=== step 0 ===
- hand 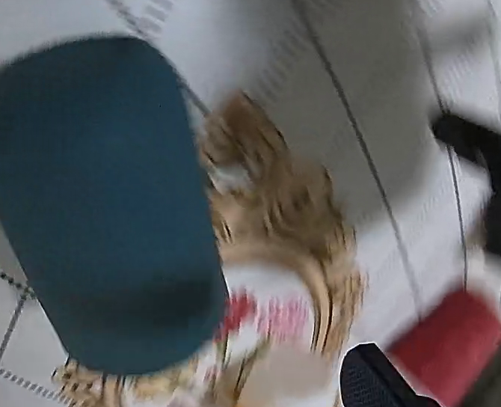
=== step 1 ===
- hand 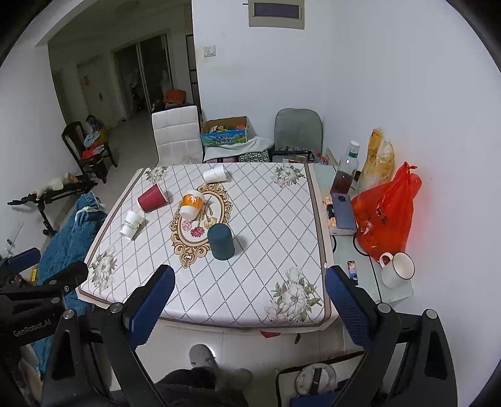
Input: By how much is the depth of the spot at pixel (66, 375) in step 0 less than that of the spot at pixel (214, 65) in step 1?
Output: 80.5 cm
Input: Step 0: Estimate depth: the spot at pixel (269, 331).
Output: around 31.0 cm
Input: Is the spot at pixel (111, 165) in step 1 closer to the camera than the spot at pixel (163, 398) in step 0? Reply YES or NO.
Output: NO
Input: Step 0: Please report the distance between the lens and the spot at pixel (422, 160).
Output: around 28.0 cm
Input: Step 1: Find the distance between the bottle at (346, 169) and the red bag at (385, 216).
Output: around 21.5 cm
